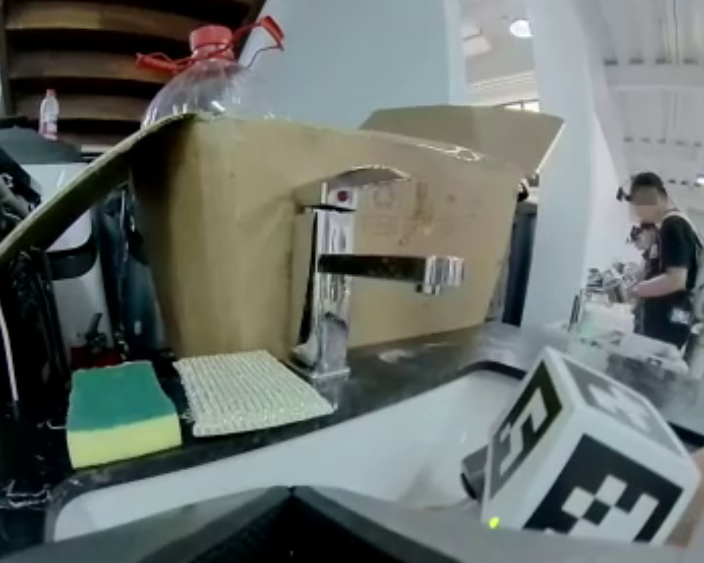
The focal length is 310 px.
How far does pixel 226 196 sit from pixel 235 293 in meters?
0.088

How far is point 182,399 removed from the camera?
190 mm

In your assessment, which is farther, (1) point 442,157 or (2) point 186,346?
(1) point 442,157

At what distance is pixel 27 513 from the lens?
0.061m

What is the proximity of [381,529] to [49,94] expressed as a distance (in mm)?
1521

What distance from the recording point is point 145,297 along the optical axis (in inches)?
40.68

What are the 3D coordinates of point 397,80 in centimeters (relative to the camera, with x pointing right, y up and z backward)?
(16.0, 61.8, -90.2)

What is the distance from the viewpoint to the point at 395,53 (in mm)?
896

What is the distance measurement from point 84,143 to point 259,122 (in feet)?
6.889

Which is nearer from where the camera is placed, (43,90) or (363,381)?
(363,381)

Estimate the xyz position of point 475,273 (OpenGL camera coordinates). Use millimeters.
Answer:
(202, 16, -510)

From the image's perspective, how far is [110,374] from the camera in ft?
0.534

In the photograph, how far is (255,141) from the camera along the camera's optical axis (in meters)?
0.241

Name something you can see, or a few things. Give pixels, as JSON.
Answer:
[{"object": "tap", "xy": [334, 281]}]

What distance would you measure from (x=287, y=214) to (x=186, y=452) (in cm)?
21.2

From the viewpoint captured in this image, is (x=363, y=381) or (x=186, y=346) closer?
(x=363, y=381)

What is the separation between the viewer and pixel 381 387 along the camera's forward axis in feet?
0.877

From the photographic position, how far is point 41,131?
2.420 feet
